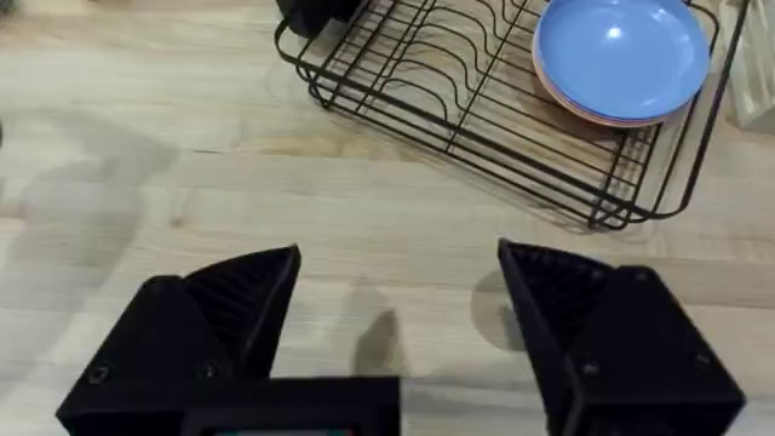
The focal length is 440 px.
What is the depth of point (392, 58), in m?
0.53
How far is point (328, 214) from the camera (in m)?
0.46
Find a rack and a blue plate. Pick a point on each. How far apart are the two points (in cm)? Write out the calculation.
Rack: pixel (424, 70), depth ~ 52.2 cm
Blue plate: pixel (623, 47), depth ~ 48.9 cm
Offset across the image ~ 21.8 cm
Depth offset = 52.2 - 48.9 = 3.3 cm
Total distance = sqrt(offset across the image**2 + depth offset**2) = sqrt(21.8**2 + 3.3**2) = 22.0 cm
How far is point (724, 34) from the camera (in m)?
0.52
